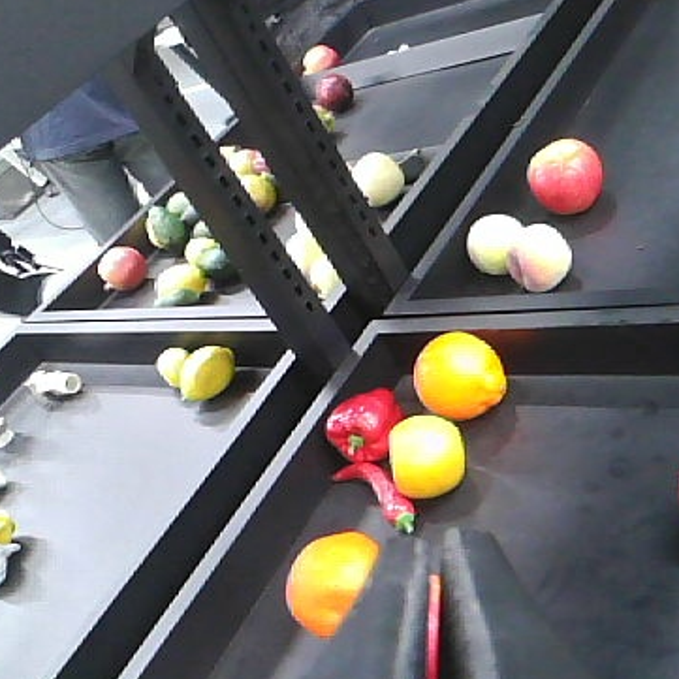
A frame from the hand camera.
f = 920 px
> Locate the bright red apple in 3D relative to the camera. Output x, y, z in cm, where the axes are x right, y up, z backward.
[16.9, 24.1, -118.6]
